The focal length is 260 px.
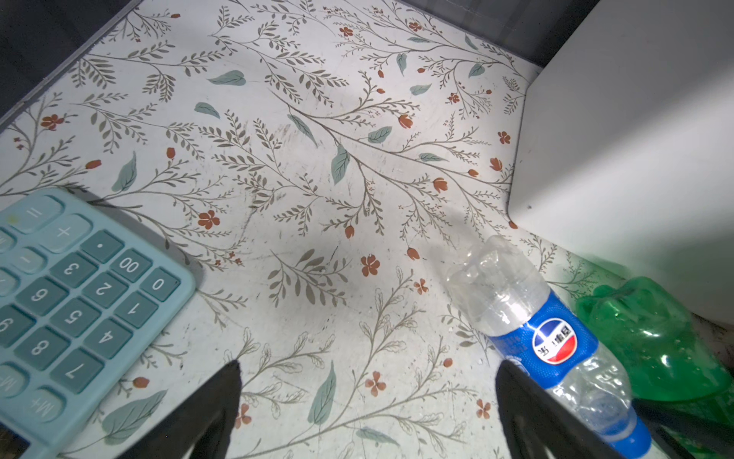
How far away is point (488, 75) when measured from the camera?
322 millimetres

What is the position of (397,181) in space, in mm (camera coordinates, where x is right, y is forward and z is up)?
(28, 242, 42)

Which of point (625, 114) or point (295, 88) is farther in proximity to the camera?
point (295, 88)

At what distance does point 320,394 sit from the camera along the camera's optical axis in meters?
0.17

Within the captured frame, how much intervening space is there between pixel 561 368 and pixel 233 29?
387mm

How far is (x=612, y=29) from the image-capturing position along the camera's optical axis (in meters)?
0.21

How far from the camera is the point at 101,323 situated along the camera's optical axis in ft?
0.48

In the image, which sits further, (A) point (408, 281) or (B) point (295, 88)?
(B) point (295, 88)

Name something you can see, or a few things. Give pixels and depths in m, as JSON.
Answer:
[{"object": "calculator", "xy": [79, 297], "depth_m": 0.148}]

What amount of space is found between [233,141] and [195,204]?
0.197 feet

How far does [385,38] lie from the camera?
0.30m

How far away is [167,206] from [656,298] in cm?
36.8

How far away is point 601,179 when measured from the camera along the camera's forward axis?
0.565 ft

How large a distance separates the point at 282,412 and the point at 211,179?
0.17 m

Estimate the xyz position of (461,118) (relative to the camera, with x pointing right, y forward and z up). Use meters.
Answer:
(0.105, 0.287, 0.116)

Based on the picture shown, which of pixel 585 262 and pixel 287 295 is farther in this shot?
pixel 585 262

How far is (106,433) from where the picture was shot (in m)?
0.14

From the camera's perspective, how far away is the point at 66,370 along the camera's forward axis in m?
0.13
